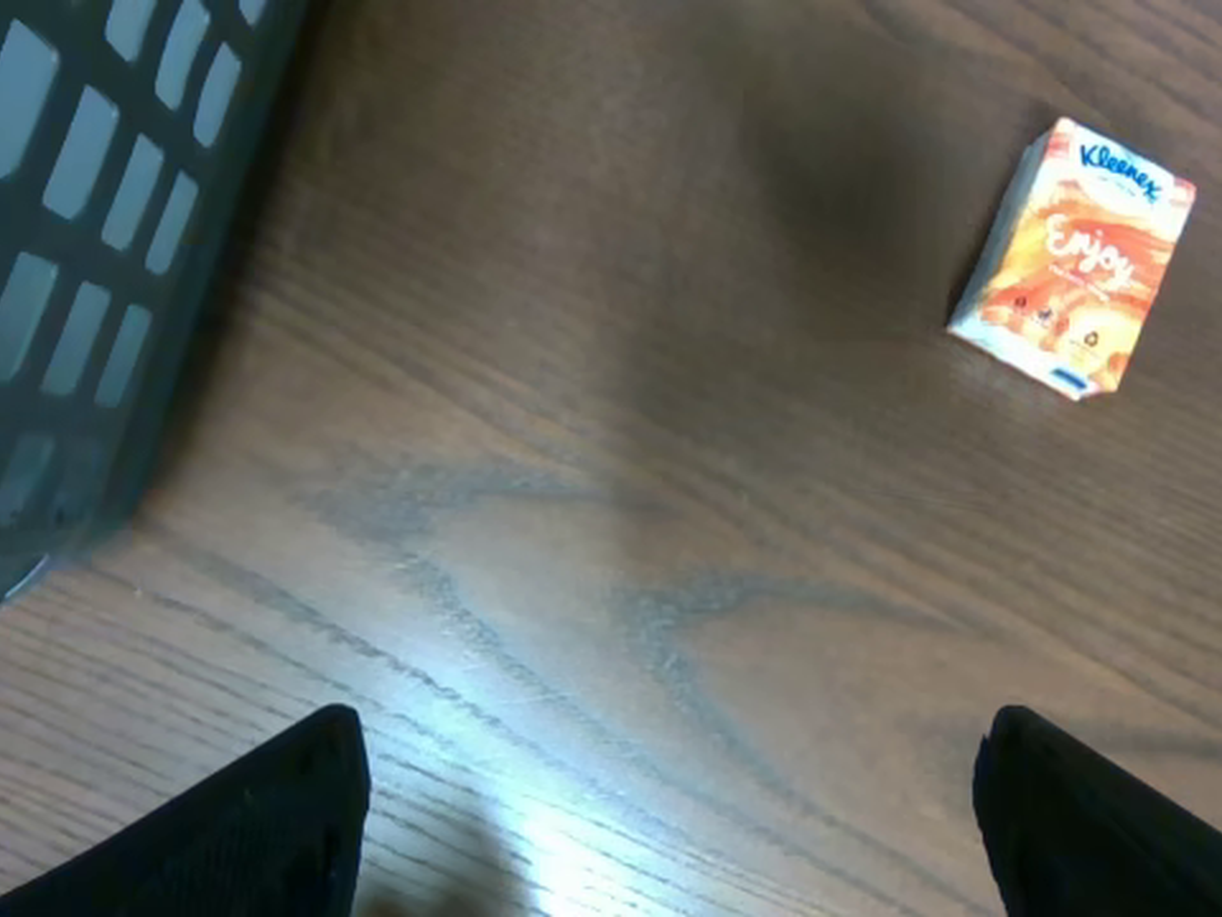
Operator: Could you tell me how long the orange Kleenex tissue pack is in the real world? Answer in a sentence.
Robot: Judging from the image, the orange Kleenex tissue pack is about 3.0 inches long.
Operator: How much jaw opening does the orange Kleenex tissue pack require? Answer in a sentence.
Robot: The width across the orange Kleenex tissue pack works out to 2.0 inches.
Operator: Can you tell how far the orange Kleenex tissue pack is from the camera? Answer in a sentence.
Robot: The camera is separated from the orange Kleenex tissue pack by 9.8 inches.
